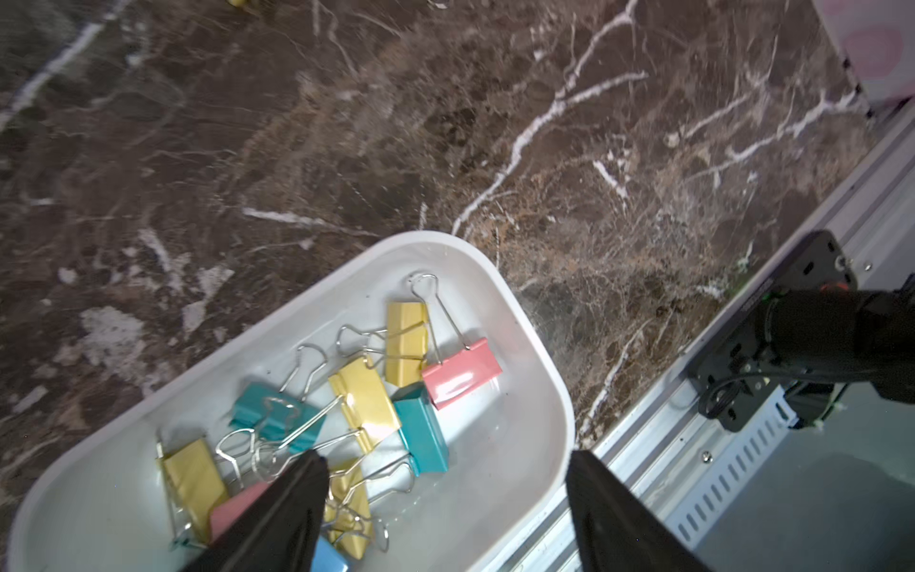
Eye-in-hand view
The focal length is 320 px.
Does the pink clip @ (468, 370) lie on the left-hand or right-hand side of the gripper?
Right
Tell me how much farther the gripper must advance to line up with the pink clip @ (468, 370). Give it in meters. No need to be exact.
0.10 meters
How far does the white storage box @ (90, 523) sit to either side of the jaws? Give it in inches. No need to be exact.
Left: 7 inches
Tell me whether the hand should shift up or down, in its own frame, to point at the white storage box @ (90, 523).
Down
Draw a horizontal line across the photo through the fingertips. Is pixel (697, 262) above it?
Yes
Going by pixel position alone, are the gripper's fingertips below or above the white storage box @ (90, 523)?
Above
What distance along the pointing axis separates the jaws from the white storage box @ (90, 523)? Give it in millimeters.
26 millimeters
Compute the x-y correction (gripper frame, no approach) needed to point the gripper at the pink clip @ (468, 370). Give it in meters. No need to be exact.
Right: 0.01 meters; down: 0.06 meters
